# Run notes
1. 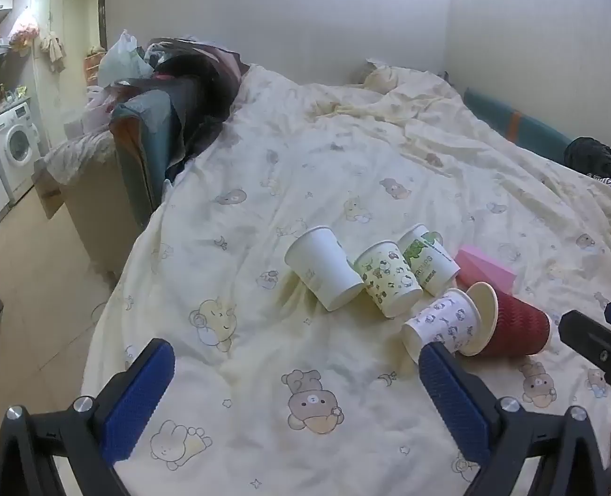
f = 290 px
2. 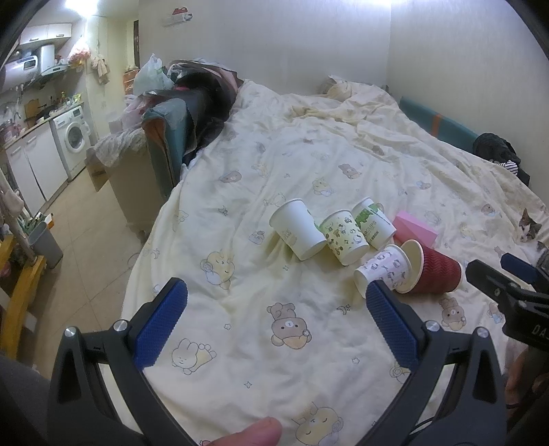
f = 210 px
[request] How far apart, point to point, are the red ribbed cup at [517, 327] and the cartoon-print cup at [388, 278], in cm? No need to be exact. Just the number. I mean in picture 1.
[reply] 17
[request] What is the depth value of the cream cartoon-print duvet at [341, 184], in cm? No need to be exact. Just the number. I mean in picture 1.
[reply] 57
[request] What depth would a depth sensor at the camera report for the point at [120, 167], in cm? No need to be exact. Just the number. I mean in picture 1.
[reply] 47
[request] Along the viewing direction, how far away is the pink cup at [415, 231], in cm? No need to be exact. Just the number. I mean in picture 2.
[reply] 34
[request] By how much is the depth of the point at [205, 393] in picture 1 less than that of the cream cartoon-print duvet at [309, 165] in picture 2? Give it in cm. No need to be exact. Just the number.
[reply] 34
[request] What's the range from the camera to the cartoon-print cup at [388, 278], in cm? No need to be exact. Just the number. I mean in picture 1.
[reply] 31
